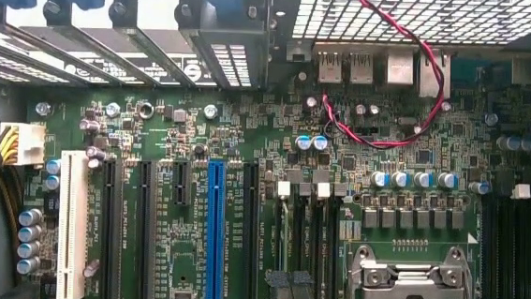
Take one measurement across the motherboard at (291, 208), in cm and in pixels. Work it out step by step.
Physical size ~ 26.9 cm
Edge pixels: (42, 218), (485, 201)
Apparent size = sqrt((485 - 42)**2 + (218 - 201)**2) = 443 px
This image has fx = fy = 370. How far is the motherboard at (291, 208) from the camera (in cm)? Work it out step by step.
Depth = focal length * physical size / apparent size = 370 * 26.9 / 443 = 22.5 cm
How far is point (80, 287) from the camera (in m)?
0.212
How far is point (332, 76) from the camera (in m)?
0.209
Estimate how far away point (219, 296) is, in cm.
21.3
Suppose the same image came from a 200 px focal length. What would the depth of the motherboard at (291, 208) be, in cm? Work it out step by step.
Depth = focal length * physical size / apparent size = 200 * 26.9 / 443 = 12.1 cm
